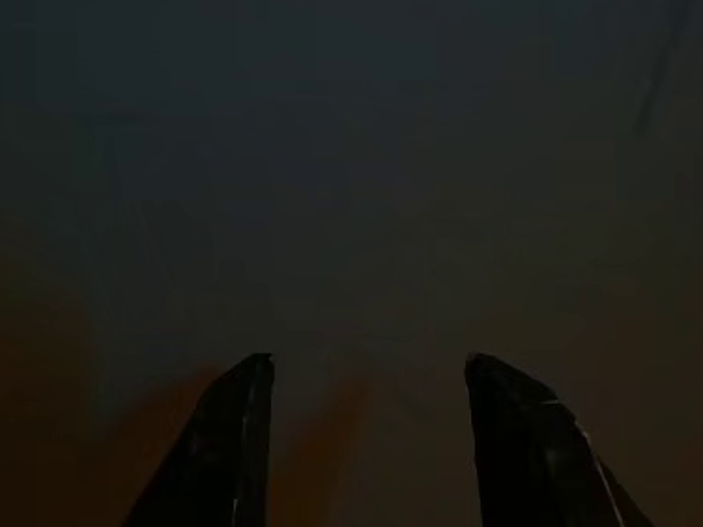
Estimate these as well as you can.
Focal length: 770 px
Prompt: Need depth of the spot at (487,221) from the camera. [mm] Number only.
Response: 132

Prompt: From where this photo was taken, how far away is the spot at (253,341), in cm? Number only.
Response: 12.1

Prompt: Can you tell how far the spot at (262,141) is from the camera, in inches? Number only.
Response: 4.2

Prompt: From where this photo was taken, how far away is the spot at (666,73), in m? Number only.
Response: 0.134

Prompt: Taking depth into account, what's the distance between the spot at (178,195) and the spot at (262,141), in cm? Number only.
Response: 1.4

